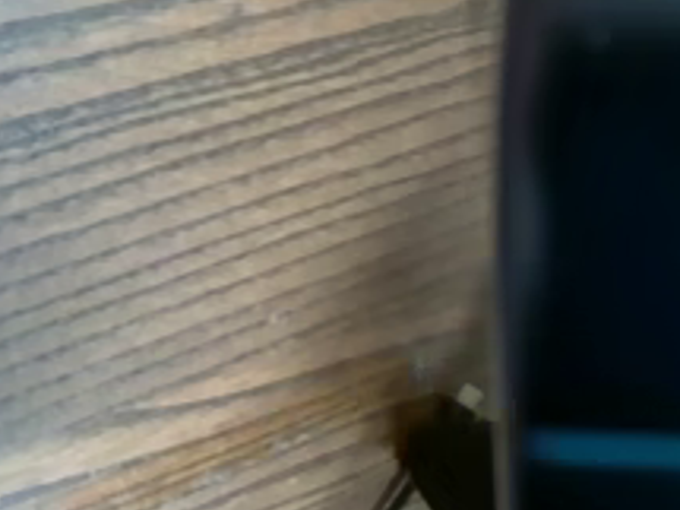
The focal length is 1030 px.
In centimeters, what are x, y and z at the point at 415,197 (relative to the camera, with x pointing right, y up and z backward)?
(2.5, 1.8, -33.3)

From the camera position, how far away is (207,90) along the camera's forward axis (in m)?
0.28

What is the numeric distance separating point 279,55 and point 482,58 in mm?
80

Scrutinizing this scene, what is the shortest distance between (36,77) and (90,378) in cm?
7.7

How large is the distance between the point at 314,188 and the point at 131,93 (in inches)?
2.49

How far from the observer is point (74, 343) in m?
0.27

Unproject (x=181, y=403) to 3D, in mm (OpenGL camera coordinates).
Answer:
(-41, -40, -297)

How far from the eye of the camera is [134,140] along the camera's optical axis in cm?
26.7

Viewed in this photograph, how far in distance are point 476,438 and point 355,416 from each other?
0.04 metres

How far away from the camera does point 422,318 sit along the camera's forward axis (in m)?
0.35

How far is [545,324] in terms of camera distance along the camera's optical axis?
0.05 m

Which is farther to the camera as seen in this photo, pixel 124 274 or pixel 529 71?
pixel 124 274

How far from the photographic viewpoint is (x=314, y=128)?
0.986ft

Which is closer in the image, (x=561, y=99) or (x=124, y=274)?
(x=561, y=99)

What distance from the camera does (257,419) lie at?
0.32 meters

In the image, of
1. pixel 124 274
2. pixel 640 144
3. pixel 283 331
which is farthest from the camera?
pixel 283 331

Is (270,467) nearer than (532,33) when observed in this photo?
No

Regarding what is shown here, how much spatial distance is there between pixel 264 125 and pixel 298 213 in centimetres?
3.0

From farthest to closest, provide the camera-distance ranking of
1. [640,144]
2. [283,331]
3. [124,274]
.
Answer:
1. [283,331]
2. [124,274]
3. [640,144]

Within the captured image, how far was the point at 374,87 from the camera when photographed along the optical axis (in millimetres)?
310

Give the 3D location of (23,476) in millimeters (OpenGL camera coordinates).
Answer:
(-75, -54, -274)

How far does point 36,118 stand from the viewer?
25.1 cm
